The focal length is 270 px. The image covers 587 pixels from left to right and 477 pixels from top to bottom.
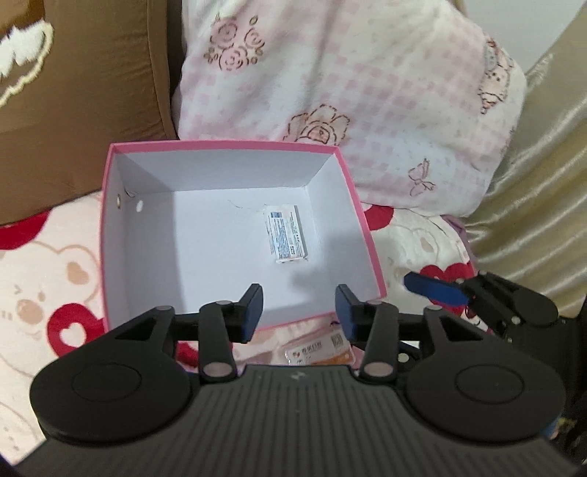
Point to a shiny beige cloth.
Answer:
[543,184]

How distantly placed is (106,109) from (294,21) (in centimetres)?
25.4

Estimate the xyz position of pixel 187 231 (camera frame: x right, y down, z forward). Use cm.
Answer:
(-15.8, 0.4, 37.9)

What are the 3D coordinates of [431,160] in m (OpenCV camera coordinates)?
(0.263, -0.132, 0.475)

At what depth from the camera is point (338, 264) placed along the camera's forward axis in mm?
402

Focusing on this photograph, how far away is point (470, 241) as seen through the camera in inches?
34.66

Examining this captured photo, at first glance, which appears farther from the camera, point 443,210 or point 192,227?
point 443,210

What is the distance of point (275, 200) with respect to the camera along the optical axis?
44.9cm

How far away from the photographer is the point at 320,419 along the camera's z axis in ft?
0.149

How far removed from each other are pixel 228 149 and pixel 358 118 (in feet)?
0.692

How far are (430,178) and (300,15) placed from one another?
390 millimetres

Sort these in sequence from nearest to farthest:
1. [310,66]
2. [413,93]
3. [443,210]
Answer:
1. [310,66]
2. [413,93]
3. [443,210]

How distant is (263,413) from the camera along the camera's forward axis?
4.7cm

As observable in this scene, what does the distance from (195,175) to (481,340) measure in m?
0.379

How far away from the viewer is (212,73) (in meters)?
0.307

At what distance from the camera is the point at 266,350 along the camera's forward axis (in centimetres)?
35.3

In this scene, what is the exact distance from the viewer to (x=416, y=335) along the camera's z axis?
89 millimetres

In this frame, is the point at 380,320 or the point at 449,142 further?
the point at 449,142
